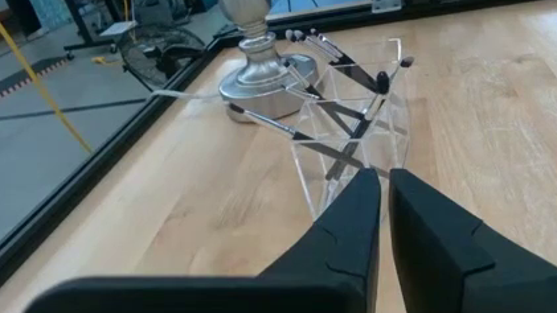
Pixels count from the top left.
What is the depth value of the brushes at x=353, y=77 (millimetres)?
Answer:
387 mm
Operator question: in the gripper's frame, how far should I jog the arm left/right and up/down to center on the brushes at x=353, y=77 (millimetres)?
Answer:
right 4 mm, then down 50 mm
